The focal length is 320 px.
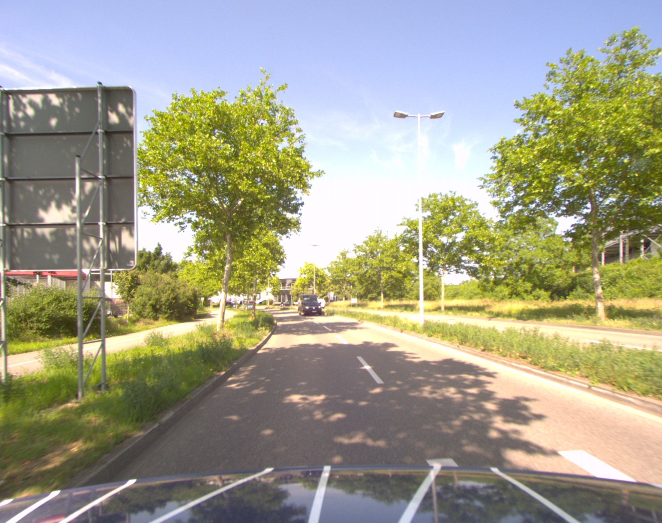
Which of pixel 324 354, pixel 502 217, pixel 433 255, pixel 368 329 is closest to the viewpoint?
pixel 324 354

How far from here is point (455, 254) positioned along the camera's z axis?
103 feet

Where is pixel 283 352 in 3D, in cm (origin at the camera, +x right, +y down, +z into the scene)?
(-167, 318, 1102)

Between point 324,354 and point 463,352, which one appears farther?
point 324,354

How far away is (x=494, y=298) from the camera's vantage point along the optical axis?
4563 cm

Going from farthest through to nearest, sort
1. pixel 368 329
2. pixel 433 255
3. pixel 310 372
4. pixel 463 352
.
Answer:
pixel 433 255 > pixel 368 329 > pixel 463 352 > pixel 310 372

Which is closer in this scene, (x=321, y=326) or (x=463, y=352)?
(x=463, y=352)

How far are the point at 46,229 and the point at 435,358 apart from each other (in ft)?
29.7

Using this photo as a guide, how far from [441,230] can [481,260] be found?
14.4 ft

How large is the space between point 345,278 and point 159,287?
3819cm

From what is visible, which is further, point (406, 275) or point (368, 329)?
point (406, 275)

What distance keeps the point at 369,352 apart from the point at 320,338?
183 inches

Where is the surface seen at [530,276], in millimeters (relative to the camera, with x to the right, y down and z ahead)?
(26239, 2119, 43275)

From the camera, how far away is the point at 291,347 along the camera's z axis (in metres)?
12.1

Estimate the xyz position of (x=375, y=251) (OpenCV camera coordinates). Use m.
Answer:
(6.17, -1.25, 46.17)

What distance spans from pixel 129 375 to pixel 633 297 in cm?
4212

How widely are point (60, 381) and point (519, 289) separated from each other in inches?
1862

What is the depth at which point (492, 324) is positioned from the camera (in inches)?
776

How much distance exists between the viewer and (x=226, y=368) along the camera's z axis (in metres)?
7.24

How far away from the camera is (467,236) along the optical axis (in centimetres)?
2889

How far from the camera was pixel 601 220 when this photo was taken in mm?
15454

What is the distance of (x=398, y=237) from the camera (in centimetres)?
3162

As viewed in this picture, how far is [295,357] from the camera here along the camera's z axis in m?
9.74
